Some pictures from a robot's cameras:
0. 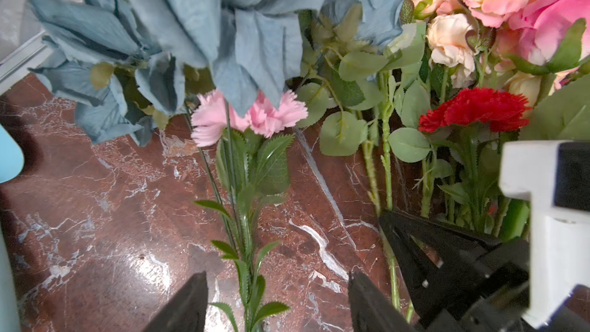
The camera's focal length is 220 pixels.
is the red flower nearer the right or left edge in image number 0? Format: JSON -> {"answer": "right"}
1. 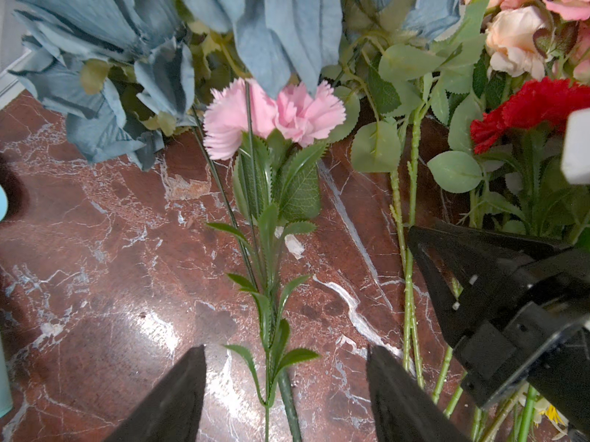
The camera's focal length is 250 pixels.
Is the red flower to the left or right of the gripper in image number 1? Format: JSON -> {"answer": "right"}
